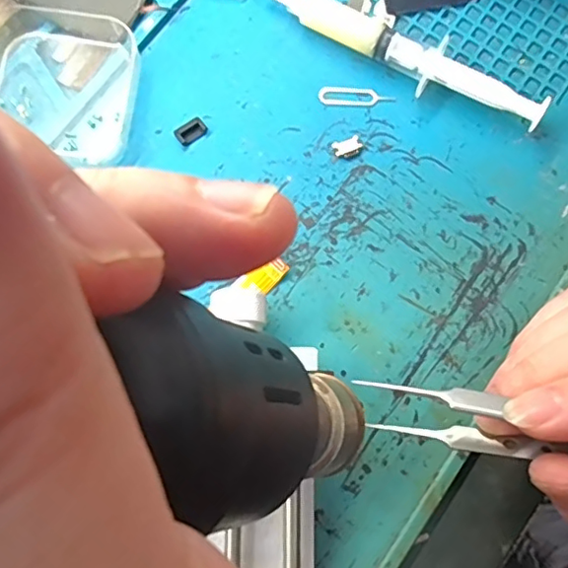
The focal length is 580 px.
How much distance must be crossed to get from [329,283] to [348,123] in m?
0.071

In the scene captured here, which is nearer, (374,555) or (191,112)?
(374,555)

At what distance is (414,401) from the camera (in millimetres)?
219

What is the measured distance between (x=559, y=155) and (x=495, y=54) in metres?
0.054

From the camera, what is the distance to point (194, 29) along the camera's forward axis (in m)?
0.262

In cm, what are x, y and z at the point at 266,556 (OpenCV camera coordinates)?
(-0.6, 9.6, 19.8)

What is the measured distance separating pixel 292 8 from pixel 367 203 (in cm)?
9.3

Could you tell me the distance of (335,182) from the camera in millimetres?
244

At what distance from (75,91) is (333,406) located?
0.608 ft

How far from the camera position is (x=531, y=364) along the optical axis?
0.169 meters

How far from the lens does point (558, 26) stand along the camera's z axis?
26.3 cm

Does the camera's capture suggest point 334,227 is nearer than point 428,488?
No

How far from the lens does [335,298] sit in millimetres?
231

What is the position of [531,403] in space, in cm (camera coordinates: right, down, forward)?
(6.6, 3.2, 15.2)

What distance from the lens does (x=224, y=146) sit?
248mm

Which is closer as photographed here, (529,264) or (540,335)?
(540,335)

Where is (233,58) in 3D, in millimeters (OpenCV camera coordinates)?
(-22, -98, 258)

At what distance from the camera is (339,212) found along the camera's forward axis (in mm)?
240

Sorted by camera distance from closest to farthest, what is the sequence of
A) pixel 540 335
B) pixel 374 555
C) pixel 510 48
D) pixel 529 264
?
pixel 540 335 < pixel 374 555 < pixel 529 264 < pixel 510 48

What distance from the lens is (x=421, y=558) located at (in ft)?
0.680

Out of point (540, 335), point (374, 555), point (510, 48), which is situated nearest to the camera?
point (540, 335)

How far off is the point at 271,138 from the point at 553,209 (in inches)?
4.77

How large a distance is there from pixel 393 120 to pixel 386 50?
1.13 inches
